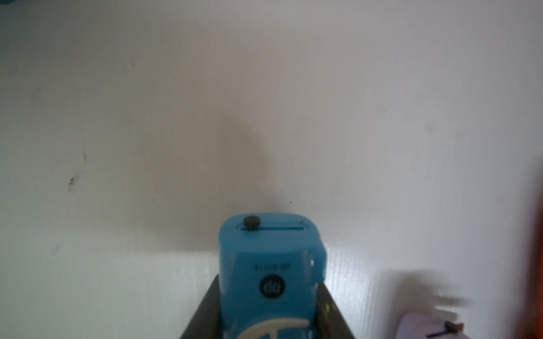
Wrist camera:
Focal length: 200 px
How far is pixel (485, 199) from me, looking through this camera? 11.8 centimeters
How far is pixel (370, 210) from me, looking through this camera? 11.3 centimeters
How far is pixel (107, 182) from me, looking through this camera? 10.0 centimeters
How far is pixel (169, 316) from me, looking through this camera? 11.2 centimeters
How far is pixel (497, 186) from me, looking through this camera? 11.8 centimeters
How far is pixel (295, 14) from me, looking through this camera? 9.8 centimeters
